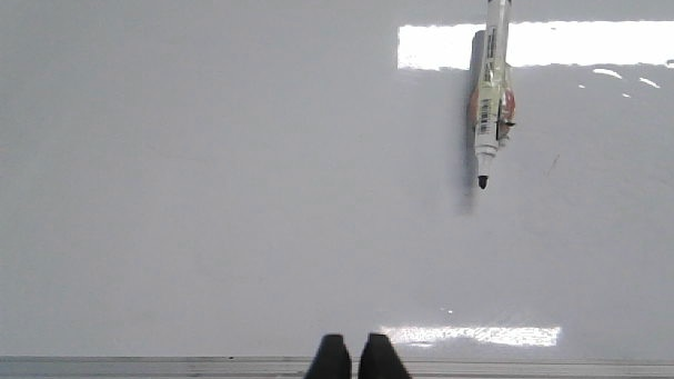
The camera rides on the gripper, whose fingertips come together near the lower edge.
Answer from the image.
Query: What is the projected distance from the fingertips to the marker seen at (x=494, y=100) along the approach direction?
Result: roughly 25.2 cm
Query: If the gripper were to line up with the marker seen at (x=494, y=100), would it shift left or right?
Result: right
